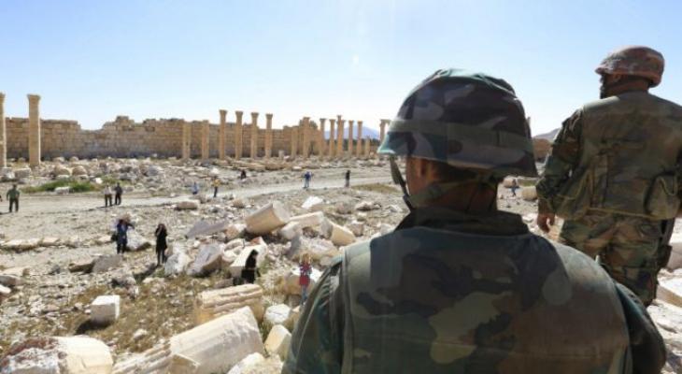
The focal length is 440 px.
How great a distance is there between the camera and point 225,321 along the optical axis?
183 inches

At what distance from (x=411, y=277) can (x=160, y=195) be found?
60.2 feet

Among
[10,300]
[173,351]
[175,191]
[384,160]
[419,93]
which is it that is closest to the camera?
[419,93]

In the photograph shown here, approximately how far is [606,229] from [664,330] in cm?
141

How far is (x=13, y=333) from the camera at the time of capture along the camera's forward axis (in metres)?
5.74

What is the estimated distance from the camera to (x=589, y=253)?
9.59ft

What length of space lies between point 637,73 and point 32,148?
30.6 m

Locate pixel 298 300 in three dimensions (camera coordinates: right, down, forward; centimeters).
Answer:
(-61, 162, 630)

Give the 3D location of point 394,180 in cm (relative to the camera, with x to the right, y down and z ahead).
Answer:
(20, -2, 162)

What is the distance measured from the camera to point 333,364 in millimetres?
1201

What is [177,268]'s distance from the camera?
7.68m

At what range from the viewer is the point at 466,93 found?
1.34 meters

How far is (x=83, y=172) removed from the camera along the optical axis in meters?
22.4

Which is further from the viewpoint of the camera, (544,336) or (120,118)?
(120,118)

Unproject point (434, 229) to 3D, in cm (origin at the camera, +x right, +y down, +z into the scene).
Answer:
(26, 12, 122)

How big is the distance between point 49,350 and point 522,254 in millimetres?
4510

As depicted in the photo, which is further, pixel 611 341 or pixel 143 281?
pixel 143 281

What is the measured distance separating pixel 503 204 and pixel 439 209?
629 inches

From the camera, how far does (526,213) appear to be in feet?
46.0

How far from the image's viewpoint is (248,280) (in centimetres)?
691

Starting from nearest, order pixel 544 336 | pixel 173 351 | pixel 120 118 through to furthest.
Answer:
pixel 544 336 < pixel 173 351 < pixel 120 118

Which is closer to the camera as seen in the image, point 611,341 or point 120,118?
point 611,341

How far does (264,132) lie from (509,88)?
44.9 metres
